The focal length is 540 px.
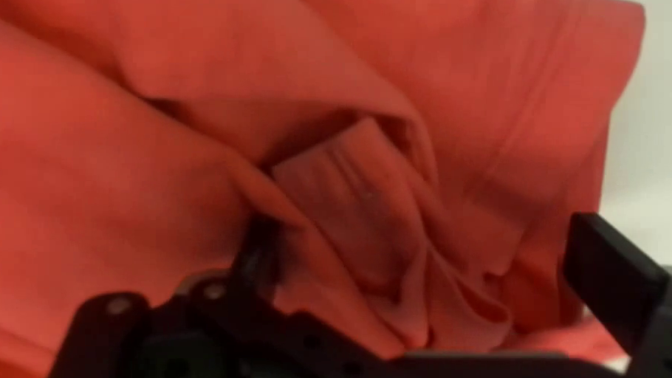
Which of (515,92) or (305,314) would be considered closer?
(305,314)

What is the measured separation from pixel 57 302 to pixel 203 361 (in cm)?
5.5

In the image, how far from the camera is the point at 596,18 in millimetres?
143

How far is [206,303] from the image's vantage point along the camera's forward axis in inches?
4.34

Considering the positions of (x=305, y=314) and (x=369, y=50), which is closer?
(x=305, y=314)

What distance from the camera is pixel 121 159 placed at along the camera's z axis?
5.25 inches

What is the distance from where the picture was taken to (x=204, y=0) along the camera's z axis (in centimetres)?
12.3

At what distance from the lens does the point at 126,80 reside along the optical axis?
13.0 centimetres

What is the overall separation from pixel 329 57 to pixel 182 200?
0.174 ft

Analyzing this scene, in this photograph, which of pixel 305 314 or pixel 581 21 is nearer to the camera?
pixel 305 314

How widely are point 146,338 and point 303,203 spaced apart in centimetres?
5.5

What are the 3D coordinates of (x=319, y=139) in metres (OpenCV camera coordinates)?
(-0.005, -0.013, 0.145)

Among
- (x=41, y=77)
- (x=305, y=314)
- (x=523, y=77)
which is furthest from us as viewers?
(x=523, y=77)

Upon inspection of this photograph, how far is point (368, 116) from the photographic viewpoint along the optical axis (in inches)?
5.63

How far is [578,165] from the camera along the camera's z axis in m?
0.152

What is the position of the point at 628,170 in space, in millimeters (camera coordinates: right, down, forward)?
(92, -6, 176)

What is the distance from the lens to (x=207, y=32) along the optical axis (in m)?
0.125

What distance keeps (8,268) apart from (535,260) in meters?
0.145

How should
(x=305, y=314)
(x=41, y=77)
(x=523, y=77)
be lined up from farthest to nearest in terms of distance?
1. (x=523, y=77)
2. (x=41, y=77)
3. (x=305, y=314)

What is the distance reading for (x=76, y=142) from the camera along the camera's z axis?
0.428 feet

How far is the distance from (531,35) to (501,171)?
3.7 cm

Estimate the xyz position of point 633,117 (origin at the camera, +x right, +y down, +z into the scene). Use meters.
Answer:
(0.091, -0.022, 0.169)
